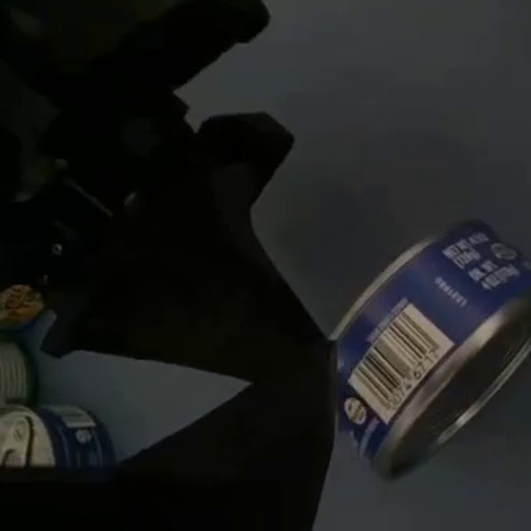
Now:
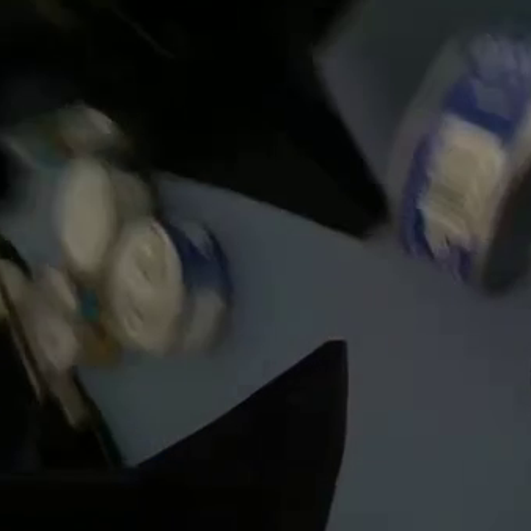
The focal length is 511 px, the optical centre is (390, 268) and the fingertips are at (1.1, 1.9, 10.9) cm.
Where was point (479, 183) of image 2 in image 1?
[420, 368]
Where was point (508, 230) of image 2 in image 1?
[431, 414]
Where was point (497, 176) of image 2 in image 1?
[439, 361]
